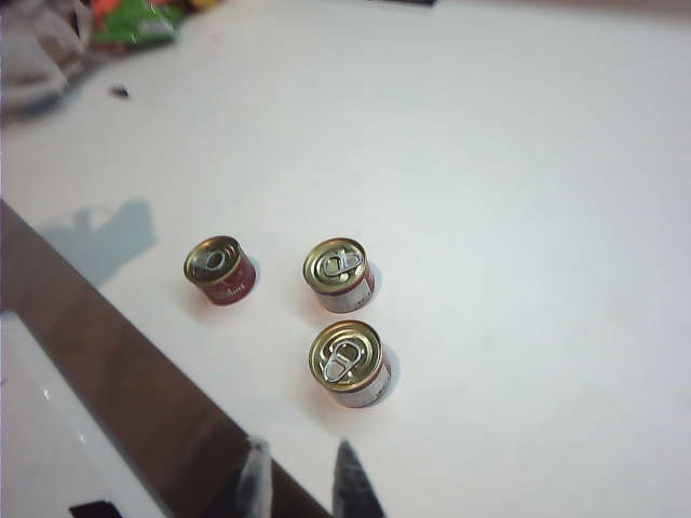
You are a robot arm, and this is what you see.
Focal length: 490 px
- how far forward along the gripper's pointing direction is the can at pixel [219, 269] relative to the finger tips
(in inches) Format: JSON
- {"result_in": 11.7}
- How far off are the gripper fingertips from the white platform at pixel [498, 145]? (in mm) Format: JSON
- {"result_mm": 445}
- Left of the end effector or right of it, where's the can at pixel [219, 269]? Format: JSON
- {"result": "left"}
